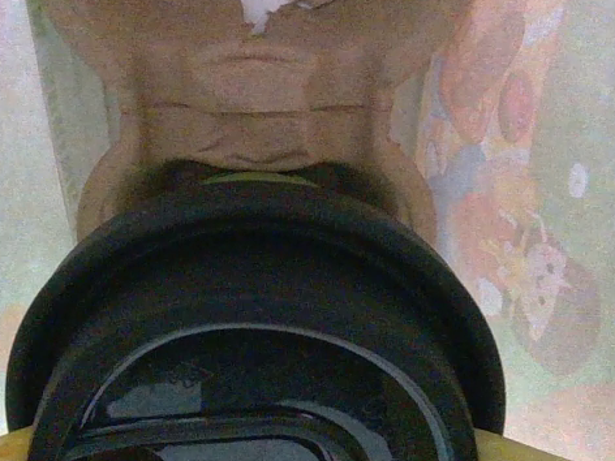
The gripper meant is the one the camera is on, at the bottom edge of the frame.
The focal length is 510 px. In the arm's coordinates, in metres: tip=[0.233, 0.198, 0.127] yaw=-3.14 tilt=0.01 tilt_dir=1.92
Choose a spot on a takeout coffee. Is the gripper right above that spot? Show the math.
Takeout coffee: at (252, 403)
Where the gripper would land: (256, 455)
Gap right in the picture ≈ -0.001 m
Gap up in the picture ≈ 0.022 m
Picture right, in the arm's axes = (cos(yaw), sin(yaw)) = (cos(-3.14), sin(-3.14)) = (-1.000, -0.002)
Picture up, in the arm's axes = (-sin(yaw), cos(yaw)) = (0.002, -1.000)
Move = gap right × picture right + gap up × picture up = -0.001 × (-1.000, -0.002) + 0.022 × (0.002, -1.000) = (0.001, -0.022) m
Goal = tip + move = (0.233, 0.198) + (0.001, -0.022) = (0.234, 0.176) m
Distance to move = √(0.001² + (-0.022)²) = 0.022 m
Lined up (within 0.02 m)? 0.022 ≥ 0.02, so no
